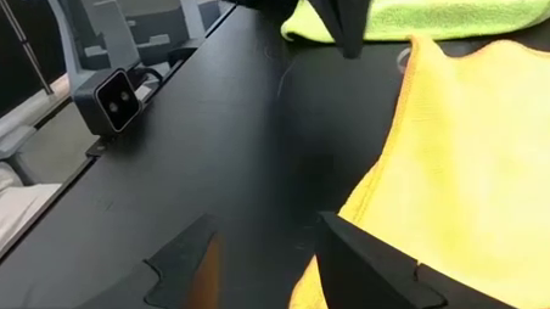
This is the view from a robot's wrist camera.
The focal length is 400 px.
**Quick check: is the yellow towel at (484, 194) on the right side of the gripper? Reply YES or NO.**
YES

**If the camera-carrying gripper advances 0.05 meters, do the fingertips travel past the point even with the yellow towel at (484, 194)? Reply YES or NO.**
NO

